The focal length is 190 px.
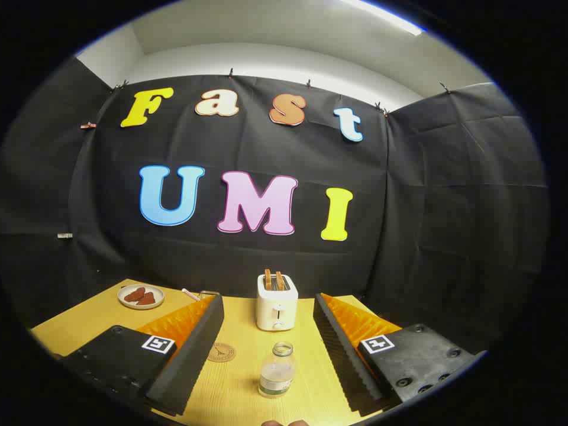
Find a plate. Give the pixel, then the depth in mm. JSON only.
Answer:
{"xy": [141, 296], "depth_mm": 539}

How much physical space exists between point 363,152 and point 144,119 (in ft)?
4.10

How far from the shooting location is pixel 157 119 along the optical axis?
0.76 meters

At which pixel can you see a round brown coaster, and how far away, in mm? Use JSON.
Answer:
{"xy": [221, 352], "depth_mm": 361}

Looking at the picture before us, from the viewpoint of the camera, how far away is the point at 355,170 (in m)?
0.97

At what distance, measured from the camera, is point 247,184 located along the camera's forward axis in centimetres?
85.5

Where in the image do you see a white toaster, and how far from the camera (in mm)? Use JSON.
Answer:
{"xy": [277, 303], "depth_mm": 507}

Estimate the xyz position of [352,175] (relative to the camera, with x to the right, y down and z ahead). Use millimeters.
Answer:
(366, -229, 967)

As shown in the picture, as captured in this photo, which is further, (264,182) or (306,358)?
(264,182)

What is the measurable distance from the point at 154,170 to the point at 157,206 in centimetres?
20.6

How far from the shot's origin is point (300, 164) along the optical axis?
90.6cm

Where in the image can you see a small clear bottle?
(277, 370)

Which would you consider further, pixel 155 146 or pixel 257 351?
pixel 155 146

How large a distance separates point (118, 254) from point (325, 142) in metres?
1.30

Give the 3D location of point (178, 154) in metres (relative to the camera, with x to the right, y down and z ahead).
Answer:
(-0.502, -0.333, 0.796)

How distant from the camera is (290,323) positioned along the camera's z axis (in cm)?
51.6

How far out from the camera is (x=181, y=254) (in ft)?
2.60

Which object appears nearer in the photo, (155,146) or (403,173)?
(155,146)

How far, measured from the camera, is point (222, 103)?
2.713ft

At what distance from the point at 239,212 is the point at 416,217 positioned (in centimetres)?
92.3

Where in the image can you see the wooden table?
(83, 325)

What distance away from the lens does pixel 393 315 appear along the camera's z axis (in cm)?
83.7
